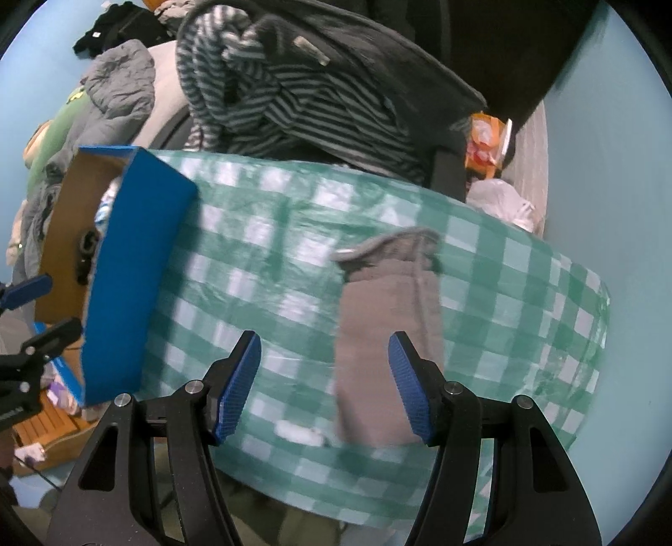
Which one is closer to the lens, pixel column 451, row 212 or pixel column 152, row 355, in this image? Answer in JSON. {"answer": "pixel column 451, row 212"}
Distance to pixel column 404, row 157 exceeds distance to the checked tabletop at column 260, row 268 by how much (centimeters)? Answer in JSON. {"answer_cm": 15.7}
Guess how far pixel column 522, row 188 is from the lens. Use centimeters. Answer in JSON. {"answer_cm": 63.3}
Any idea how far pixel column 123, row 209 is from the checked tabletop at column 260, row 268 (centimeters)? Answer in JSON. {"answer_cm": 16.2}
